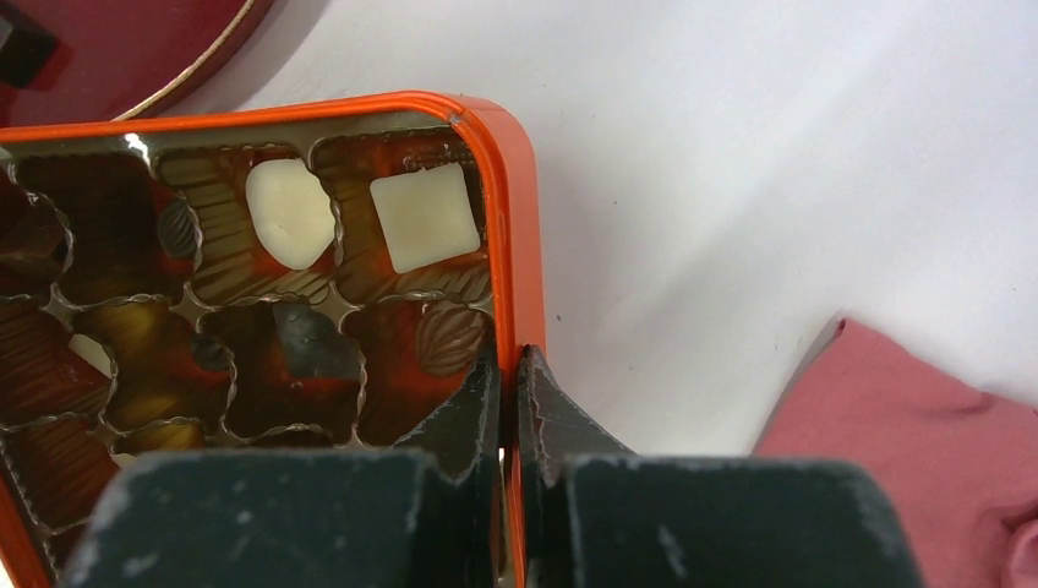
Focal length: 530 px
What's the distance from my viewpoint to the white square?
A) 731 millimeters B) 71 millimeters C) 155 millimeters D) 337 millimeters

C

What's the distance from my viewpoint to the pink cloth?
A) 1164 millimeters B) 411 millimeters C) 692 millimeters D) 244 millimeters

D

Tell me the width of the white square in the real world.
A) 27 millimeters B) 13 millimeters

A

